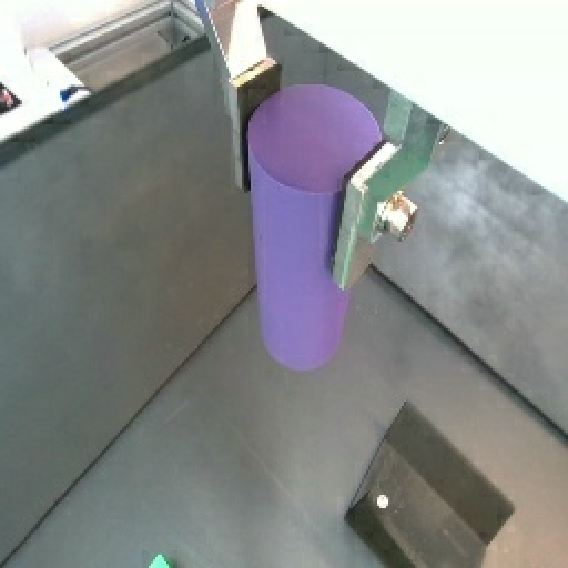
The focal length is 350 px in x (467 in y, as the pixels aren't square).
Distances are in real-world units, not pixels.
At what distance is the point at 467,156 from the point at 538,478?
286 millimetres

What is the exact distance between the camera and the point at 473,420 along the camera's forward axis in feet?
1.317

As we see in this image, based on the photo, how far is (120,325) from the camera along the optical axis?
34.7 centimetres

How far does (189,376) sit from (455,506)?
29.7 centimetres

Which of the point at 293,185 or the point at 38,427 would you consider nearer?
the point at 293,185

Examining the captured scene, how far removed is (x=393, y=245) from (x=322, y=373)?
17.2 centimetres

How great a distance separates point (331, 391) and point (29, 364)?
0.299 metres

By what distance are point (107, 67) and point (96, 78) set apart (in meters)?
0.036

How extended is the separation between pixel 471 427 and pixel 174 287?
0.359 meters

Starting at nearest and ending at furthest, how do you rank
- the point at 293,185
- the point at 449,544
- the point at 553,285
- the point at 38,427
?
the point at 293,185 < the point at 38,427 < the point at 449,544 < the point at 553,285

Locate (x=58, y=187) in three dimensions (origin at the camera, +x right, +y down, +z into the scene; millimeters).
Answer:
(-196, -67, 308)

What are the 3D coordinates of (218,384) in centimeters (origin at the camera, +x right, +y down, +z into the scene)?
(-6.6, 8.3, 39.2)

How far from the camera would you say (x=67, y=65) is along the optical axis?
68.2 centimetres

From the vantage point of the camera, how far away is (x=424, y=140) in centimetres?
9.6

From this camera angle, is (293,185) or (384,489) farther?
(384,489)

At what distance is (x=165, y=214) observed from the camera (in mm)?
371

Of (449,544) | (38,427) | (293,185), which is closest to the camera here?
(293,185)

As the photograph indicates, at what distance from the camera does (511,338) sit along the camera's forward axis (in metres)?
0.414

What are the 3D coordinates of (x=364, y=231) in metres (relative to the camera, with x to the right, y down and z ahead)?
(0.029, -0.014, 0.116)

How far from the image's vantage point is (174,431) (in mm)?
364

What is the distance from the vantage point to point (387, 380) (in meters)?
0.414

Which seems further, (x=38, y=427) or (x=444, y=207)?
(x=444, y=207)

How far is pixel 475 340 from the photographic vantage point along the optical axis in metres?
0.431
